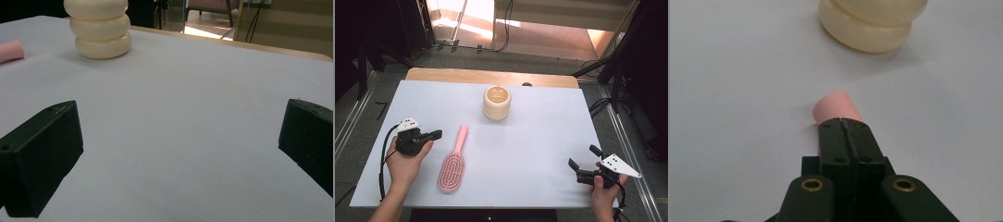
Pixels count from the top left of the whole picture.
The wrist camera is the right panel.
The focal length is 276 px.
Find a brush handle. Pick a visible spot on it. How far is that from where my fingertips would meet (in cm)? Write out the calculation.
Where the fingertips would meet: pixel (836, 156), depth ≈ 11.4 cm
Brush handle: pixel (834, 109), depth ≈ 19.9 cm
Forward = object depth - fingertip depth = 19.9 - 11.4 = 8.5 cm
Right of the fingertips ≈ 0.5 cm
Down from the fingertips ≈ -2.8 cm
Straight-line distance = √(forward² + right² + down²) = √(8.5² + 0.5² + (-2.8)²) = 9.0 cm
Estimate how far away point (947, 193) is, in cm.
20.6
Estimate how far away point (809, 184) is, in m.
0.08
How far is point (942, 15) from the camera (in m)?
0.39
